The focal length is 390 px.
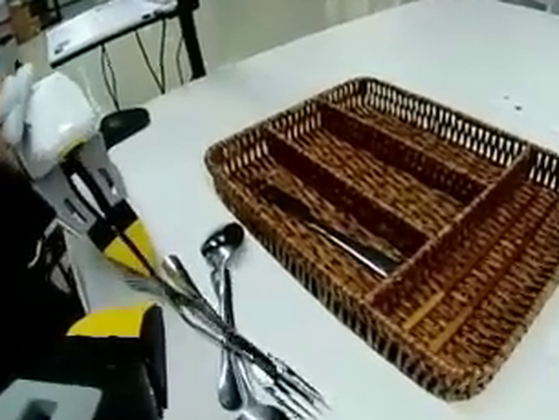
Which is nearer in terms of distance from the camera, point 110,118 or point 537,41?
point 110,118

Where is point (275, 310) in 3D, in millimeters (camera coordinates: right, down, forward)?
(-5, 85, 318)

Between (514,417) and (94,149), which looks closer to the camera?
(514,417)

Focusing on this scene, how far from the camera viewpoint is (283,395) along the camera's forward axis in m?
0.260

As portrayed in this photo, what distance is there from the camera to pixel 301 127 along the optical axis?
1.578 ft

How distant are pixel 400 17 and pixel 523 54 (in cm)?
34.8

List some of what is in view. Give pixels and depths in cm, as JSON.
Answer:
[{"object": "basket", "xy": [488, 340], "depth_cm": 24.7}]

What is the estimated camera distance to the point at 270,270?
0.351m

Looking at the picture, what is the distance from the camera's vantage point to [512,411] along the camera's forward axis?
20.6 centimetres

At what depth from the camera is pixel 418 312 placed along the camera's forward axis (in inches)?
11.02

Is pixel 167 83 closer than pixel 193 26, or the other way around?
pixel 193 26

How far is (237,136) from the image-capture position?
43.6 cm

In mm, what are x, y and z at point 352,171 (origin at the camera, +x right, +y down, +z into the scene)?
(82, -43, 424)

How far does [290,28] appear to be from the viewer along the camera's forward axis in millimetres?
3314

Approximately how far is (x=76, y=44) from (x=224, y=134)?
13.37 inches

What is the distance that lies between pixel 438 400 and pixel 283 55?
0.677m

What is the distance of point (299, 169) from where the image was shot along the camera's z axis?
1.365 ft

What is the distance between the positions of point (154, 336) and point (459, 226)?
260mm
